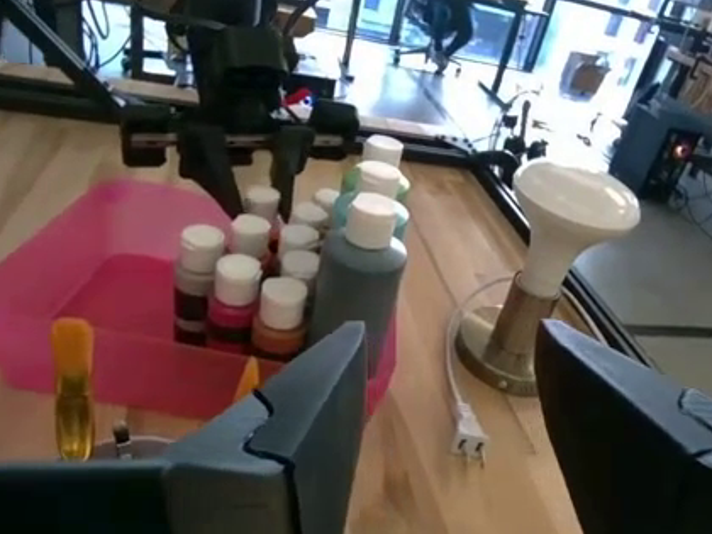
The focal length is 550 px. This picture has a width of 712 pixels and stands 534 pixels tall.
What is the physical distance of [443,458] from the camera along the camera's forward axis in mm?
374

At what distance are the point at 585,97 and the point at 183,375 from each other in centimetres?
493.0

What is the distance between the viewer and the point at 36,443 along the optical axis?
337 mm

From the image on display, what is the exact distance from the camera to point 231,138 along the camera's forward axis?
449mm

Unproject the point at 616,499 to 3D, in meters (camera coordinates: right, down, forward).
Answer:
(0.036, 0.032, 0.073)

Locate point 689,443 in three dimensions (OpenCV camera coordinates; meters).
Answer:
(0.037, 0.019, 0.057)

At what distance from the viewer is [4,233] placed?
49.8 cm

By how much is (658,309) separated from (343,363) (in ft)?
8.417

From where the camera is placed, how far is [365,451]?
37.0 centimetres

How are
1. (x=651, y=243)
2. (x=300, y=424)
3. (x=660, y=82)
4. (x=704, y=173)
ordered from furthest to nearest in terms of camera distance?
(x=660, y=82)
(x=704, y=173)
(x=651, y=243)
(x=300, y=424)

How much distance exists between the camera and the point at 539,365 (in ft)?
0.325

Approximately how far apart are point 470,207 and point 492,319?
0.873 ft

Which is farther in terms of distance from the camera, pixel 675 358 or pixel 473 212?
pixel 675 358

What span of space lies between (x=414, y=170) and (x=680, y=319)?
1990mm

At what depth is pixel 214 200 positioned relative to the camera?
44.9 cm

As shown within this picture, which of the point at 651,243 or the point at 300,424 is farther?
the point at 651,243

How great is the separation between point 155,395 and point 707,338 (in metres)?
2.417

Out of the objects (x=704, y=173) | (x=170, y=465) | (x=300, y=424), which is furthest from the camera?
(x=704, y=173)

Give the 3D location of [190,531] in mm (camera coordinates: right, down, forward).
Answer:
(-11, 18, 39)

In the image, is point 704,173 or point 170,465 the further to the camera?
point 704,173

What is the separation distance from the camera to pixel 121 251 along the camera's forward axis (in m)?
0.502

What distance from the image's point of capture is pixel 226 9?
0.432 meters

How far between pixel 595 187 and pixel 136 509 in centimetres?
39.5
